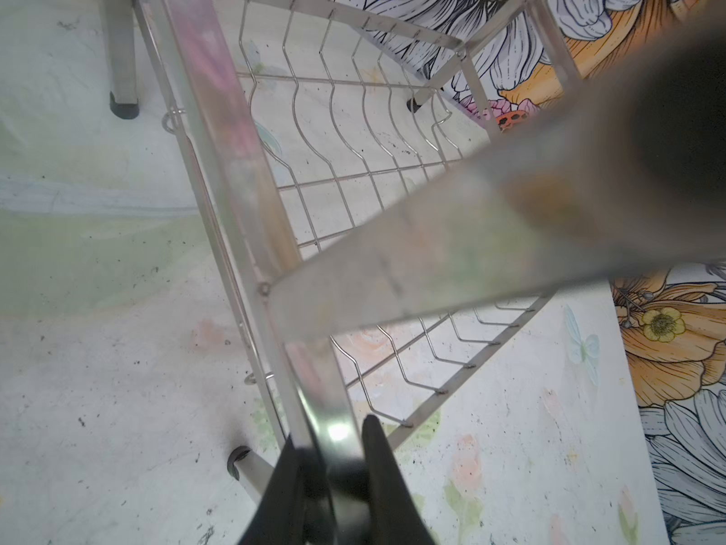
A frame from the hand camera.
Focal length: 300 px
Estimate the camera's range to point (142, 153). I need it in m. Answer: 0.188
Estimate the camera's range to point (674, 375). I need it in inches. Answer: 23.8
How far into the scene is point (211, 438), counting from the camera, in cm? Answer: 17.7
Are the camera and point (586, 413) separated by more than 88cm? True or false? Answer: false
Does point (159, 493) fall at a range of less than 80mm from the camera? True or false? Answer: false
